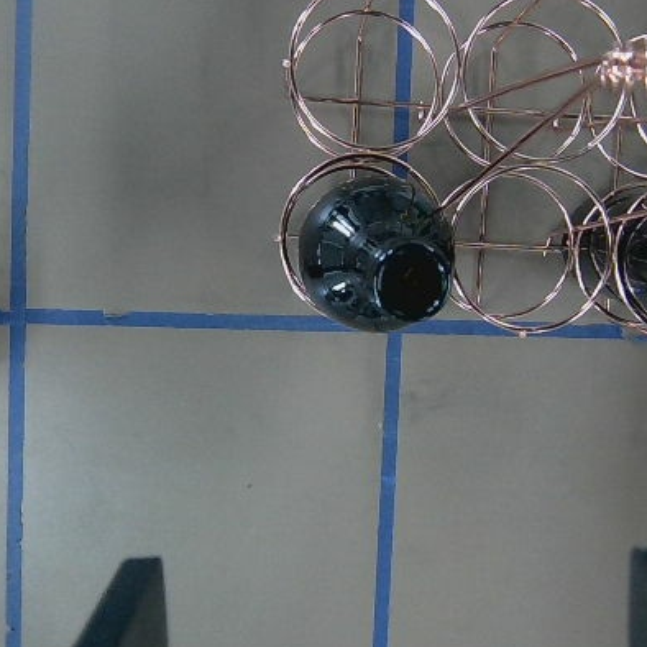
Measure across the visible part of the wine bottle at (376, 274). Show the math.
Real size ≈ 6.9 cm
Endpoints: (376, 176), (376, 330)
Apparent size = 330 − 176 = 154 px
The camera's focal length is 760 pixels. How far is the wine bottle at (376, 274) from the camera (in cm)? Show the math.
Distance from the camera = focal length × real size ÷ apparent size = 760 × 6.9 ÷ 154 = 34.1 cm
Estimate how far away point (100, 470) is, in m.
0.495
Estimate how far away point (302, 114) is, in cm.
48.9
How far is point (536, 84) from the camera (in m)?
0.494
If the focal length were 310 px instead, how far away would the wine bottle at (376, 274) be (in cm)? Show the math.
Distance from the camera = focal length × real size ÷ apparent size = 310 × 6.9 ÷ 154 = 13.9 cm
